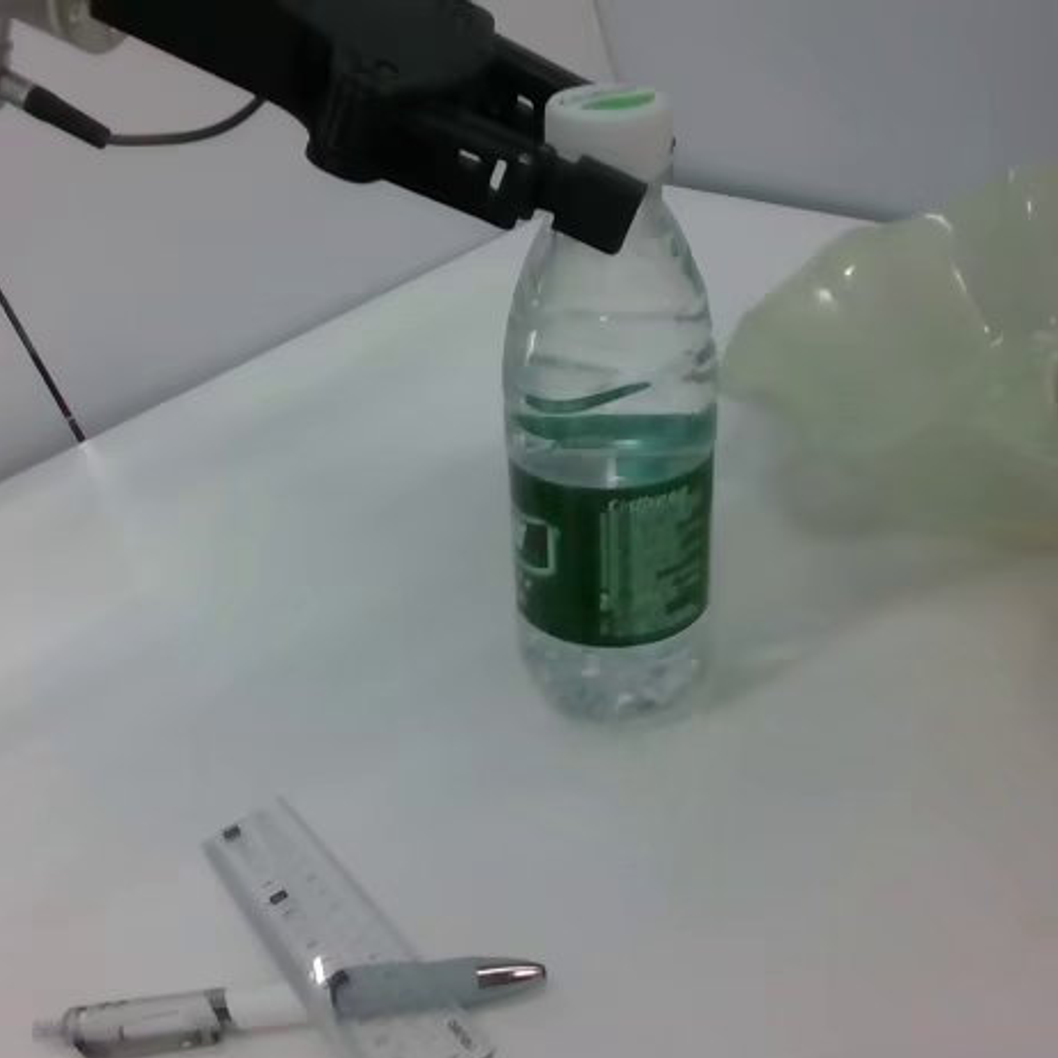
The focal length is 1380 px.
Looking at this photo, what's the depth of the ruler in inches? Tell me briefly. 15.1 inches from the camera.
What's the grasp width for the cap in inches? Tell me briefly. Close to 1.3 inches.
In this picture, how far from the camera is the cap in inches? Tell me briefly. Somewhere near 13.2 inches.
